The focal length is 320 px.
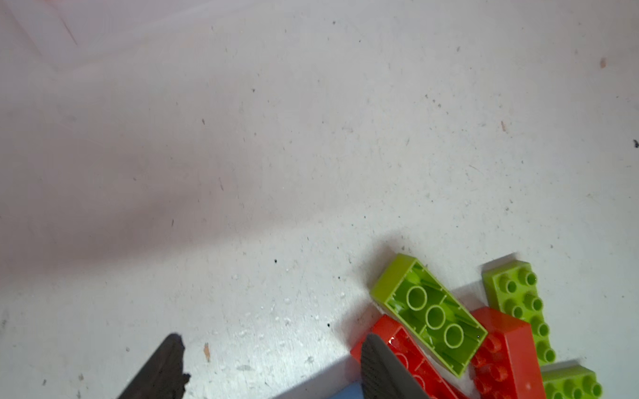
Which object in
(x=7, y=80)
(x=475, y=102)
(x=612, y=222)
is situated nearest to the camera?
(x=7, y=80)

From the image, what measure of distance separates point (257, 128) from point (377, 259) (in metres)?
0.110

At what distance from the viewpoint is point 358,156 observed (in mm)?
213

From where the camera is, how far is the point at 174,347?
86 millimetres

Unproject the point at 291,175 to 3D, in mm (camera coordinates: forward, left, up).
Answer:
(198, 18, 14)

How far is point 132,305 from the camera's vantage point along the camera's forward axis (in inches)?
6.58

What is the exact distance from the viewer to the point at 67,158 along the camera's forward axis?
0.155 meters

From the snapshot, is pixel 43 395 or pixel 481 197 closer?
pixel 43 395

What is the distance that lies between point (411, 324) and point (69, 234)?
20.3 cm

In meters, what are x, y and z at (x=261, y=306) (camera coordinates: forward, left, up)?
(0.191, 0.036, -0.059)

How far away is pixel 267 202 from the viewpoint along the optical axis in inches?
7.58

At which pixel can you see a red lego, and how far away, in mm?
[512, 377], 210 mm

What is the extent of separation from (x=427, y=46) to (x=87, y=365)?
0.281 meters

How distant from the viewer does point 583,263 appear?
272mm

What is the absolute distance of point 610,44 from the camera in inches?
11.26

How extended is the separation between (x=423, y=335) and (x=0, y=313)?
0.235 m

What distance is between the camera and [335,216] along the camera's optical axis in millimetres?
207

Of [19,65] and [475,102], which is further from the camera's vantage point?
[475,102]
